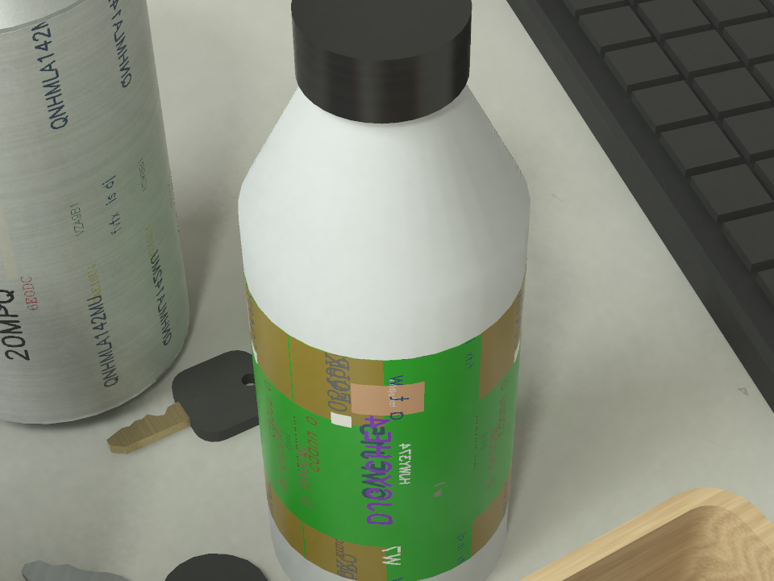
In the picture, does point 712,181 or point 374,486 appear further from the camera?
point 712,181

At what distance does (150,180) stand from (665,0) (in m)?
0.194

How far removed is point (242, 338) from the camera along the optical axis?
40.6 centimetres

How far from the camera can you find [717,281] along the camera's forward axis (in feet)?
1.314

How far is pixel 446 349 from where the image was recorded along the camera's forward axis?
287mm

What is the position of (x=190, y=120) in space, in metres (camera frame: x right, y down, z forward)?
(-0.058, -0.050, 0.467)

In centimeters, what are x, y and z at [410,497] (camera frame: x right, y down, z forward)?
(0.5, 4.1, 31.5)

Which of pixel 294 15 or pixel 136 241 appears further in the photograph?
pixel 136 241

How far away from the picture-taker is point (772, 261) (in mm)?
401

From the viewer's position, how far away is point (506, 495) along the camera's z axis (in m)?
0.344

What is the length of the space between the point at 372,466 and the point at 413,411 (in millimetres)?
18

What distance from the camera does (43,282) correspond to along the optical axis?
349 millimetres

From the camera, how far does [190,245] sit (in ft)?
1.411

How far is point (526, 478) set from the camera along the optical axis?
1.226ft

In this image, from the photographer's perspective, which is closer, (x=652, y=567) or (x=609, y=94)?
(x=652, y=567)

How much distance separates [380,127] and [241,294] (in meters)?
0.159
